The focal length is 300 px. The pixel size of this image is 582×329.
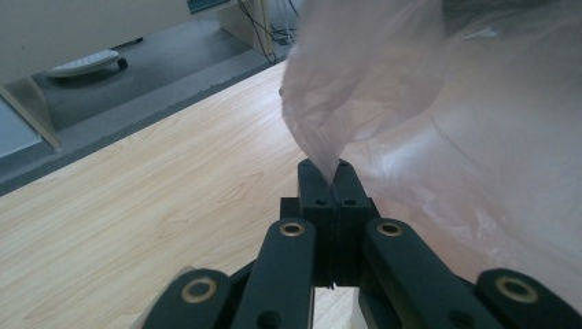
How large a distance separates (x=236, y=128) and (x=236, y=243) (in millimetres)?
177

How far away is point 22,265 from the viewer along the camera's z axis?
0.983ft

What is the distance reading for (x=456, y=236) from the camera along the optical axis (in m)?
0.287

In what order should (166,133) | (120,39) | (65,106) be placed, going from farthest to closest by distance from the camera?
(65,106) > (120,39) > (166,133)

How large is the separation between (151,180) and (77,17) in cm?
120.8

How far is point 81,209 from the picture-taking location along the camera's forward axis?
0.342m

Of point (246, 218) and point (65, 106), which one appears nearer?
point (246, 218)

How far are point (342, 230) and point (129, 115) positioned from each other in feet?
5.454

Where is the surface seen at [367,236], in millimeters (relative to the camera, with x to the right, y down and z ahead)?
(18, 17, 71)

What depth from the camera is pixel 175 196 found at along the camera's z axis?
343 mm

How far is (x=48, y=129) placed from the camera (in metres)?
1.365

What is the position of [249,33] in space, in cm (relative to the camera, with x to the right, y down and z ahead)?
(-24.9, -79.2, 180.0)

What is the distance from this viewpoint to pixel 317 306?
25.1cm

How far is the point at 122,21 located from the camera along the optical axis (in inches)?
49.93

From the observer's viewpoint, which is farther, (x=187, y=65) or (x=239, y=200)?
(x=187, y=65)

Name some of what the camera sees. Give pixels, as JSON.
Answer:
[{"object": "bag", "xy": [385, 82]}]

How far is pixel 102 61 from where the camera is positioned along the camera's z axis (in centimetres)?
171.4

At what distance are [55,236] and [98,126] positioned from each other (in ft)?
4.456
